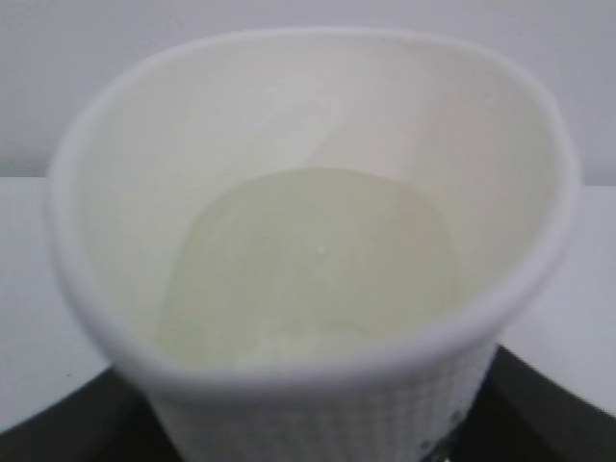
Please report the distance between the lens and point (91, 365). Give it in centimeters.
It's about 20.0 centimetres away.
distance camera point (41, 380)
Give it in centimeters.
19.3 centimetres or so.
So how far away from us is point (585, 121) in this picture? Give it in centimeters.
Its depth is about 33.7 centimetres.
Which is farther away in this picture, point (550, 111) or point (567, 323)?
That's point (550, 111).
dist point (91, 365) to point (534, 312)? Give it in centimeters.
It's about 20.8 centimetres.
